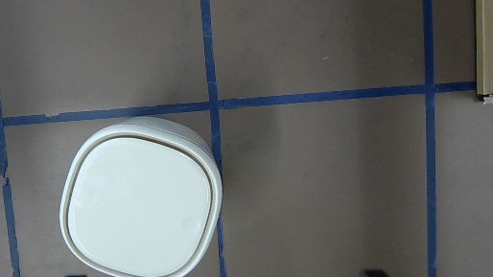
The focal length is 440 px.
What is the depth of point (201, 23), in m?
0.48
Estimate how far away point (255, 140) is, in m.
0.50
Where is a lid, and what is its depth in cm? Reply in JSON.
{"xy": [140, 197], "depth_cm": 36.7}
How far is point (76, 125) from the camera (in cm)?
50.1
